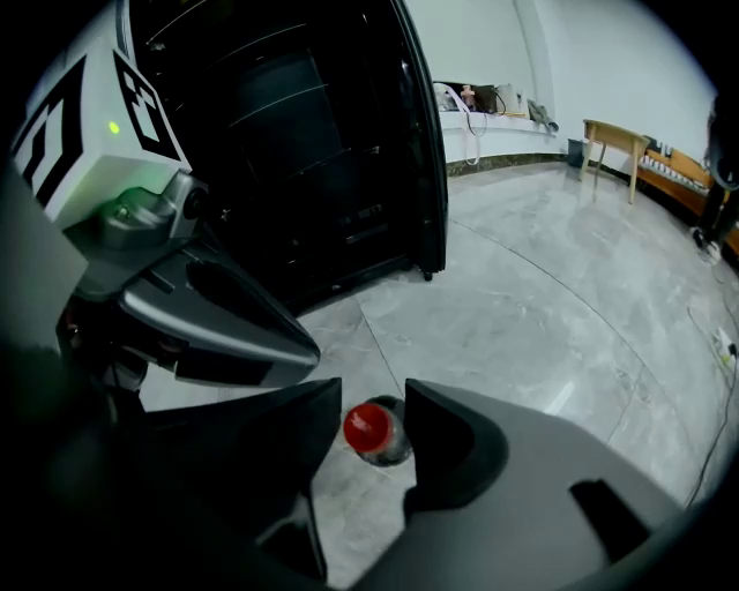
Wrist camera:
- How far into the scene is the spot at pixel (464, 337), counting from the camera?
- The depth is 0.274 m.
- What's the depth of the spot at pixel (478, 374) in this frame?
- 0.227 m or so.
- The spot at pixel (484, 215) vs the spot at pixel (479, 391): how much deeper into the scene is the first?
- The gap is 0.323 m.
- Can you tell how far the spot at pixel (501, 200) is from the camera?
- It's roughly 0.592 m from the lens.
